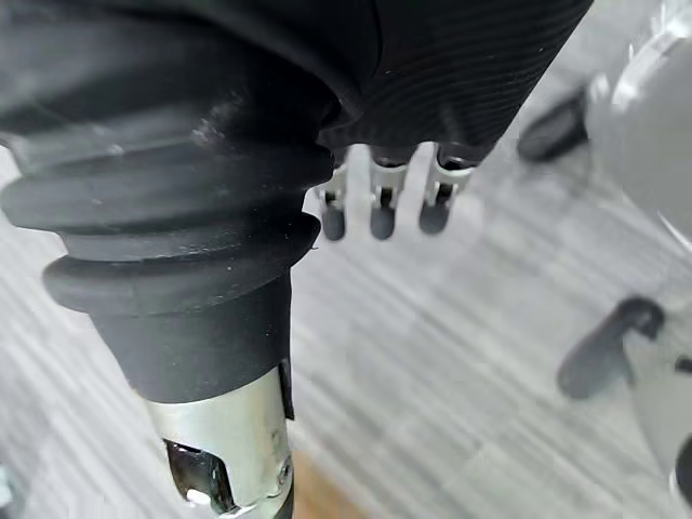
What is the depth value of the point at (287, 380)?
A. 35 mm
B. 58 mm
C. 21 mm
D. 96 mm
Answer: D. 96 mm
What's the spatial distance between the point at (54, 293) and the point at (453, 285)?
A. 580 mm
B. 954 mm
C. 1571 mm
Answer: A. 580 mm
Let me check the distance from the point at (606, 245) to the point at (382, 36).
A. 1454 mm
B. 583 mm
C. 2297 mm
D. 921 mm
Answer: B. 583 mm
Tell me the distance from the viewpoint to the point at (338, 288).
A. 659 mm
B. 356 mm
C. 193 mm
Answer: A. 659 mm
